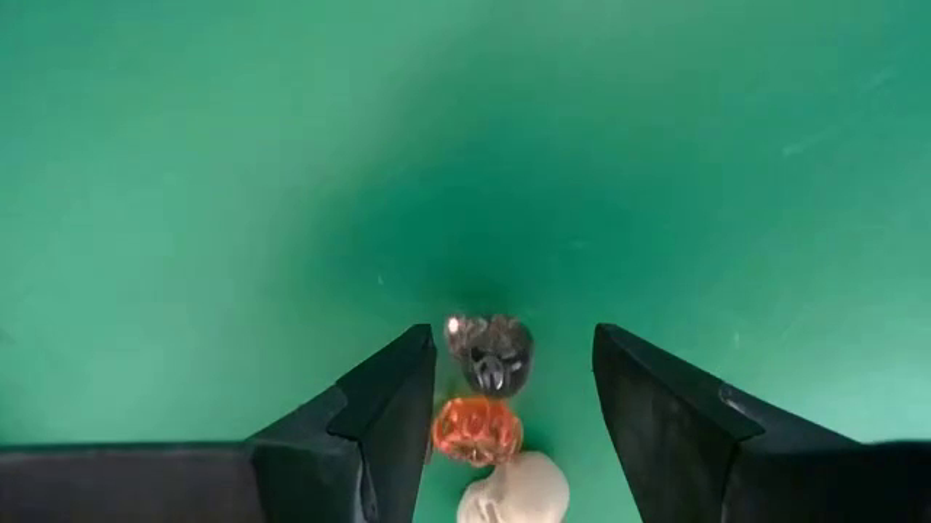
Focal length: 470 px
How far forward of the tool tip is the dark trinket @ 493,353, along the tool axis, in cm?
0.6
